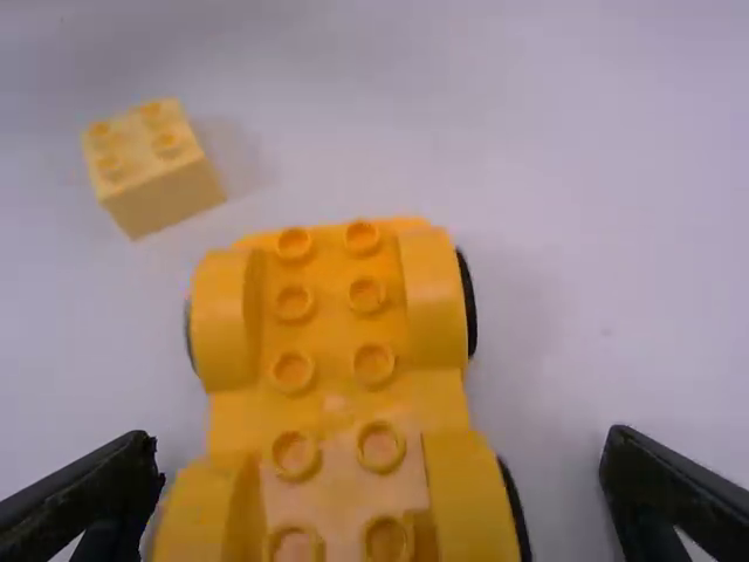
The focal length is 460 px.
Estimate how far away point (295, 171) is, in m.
0.166
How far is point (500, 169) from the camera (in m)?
0.160
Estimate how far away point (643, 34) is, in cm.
19.9
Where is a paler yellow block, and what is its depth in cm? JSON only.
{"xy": [152, 175], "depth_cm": 13.7}
